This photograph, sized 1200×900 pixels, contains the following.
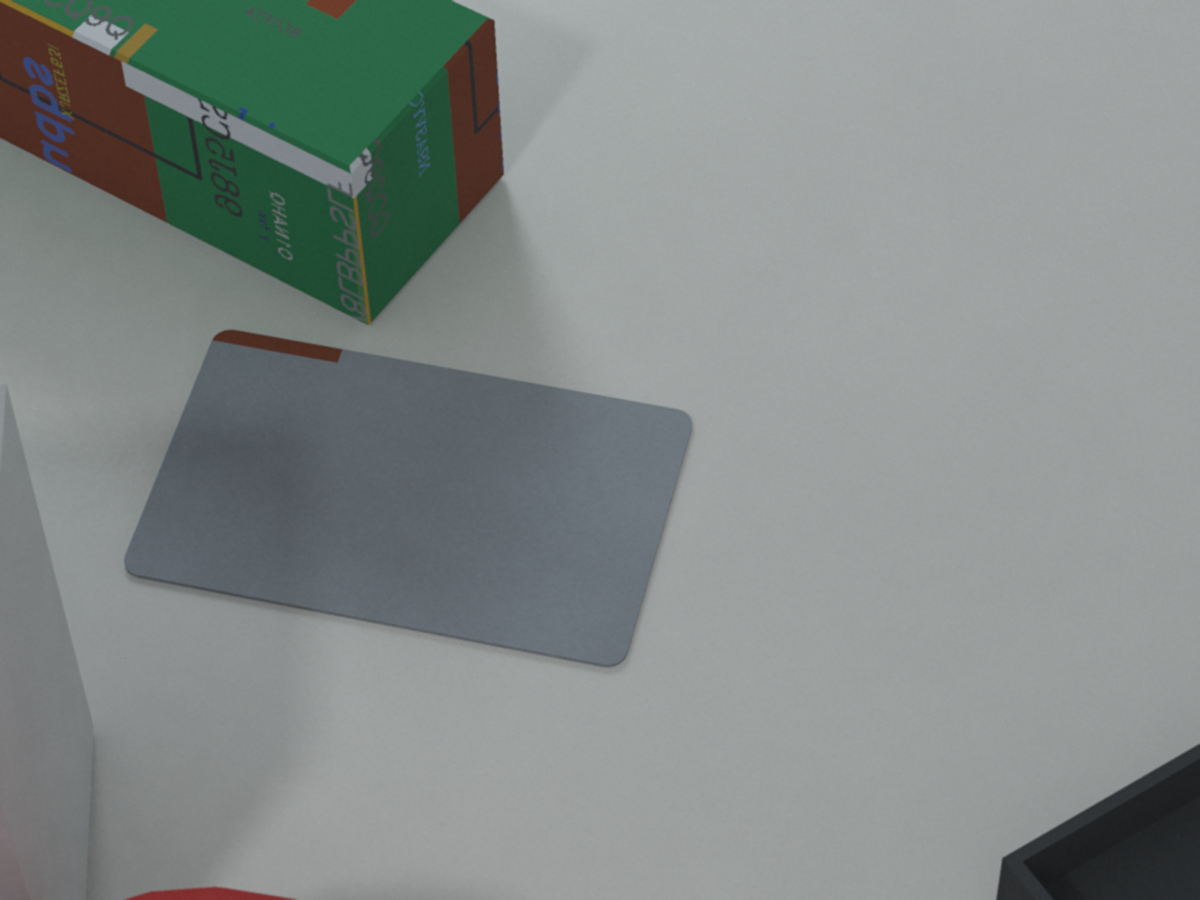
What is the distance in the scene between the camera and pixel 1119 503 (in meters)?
0.565

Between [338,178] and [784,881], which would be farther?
[338,178]

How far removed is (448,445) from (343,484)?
0.019 metres

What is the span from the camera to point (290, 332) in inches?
23.28

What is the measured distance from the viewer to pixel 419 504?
567 millimetres

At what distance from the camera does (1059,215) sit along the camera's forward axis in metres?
0.604

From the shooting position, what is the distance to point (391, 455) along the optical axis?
57.3 centimetres

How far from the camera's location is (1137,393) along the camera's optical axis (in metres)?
0.579

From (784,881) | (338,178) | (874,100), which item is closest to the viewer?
(784,881)

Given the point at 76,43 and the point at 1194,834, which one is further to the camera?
the point at 76,43

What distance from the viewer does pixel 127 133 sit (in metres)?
0.592

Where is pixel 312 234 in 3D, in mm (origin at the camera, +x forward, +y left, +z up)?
(580, 49, 37)

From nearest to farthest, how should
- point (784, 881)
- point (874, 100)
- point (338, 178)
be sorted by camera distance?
point (784, 881) → point (338, 178) → point (874, 100)

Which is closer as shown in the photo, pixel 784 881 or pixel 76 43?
pixel 784 881

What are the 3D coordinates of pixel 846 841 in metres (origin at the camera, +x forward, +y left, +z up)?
(0.526, -0.038, -0.061)

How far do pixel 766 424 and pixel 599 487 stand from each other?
3.2 cm

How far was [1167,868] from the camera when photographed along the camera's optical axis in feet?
1.702

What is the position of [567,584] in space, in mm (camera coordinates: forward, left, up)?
(556, 5, -22)

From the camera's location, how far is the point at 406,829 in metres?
0.529

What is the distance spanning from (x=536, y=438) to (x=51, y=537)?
8.3cm

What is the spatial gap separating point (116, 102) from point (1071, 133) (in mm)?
173

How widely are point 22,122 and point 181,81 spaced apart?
51mm

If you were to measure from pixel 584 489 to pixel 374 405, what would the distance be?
0.041 meters
